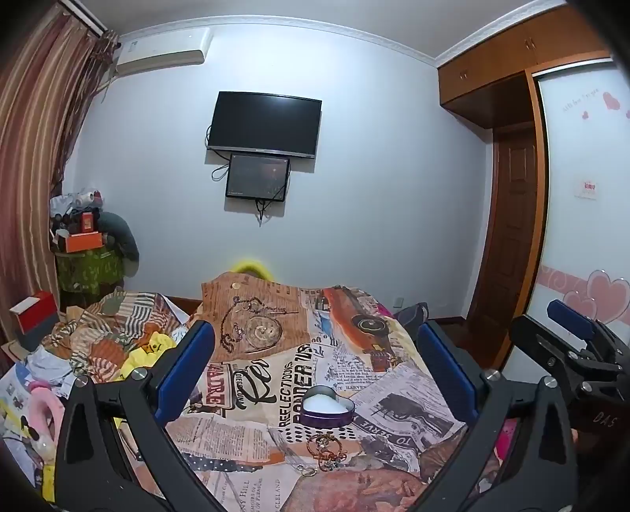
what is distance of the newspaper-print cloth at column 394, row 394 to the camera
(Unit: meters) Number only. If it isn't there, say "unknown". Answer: 0.45
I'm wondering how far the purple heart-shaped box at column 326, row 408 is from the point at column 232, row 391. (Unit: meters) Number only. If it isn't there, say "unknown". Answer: 0.19
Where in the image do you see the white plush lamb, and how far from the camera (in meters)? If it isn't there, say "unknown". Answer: unknown
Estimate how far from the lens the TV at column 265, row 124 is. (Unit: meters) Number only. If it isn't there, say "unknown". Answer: 1.42
